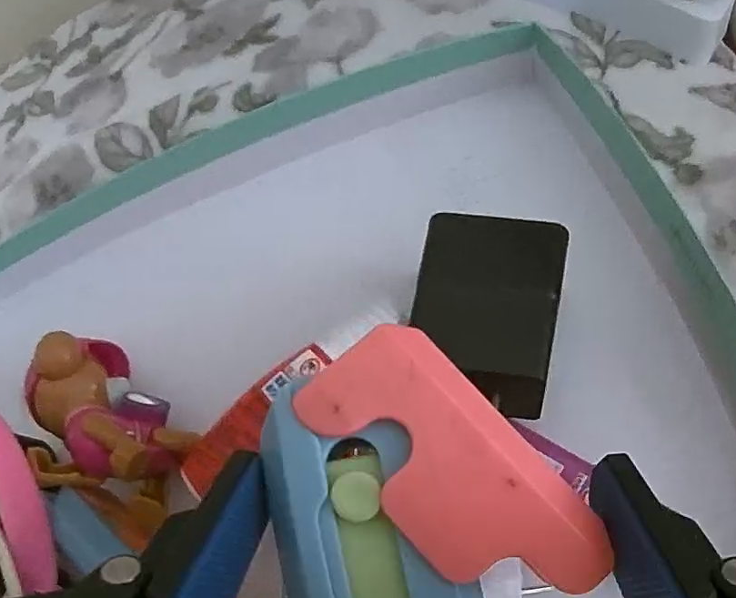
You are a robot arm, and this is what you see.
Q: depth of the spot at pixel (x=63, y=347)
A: 16.7 centimetres
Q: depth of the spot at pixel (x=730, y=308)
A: 13.6 centimetres
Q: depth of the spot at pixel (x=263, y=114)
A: 20.7 centimetres
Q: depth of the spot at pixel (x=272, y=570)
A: 16.0 centimetres
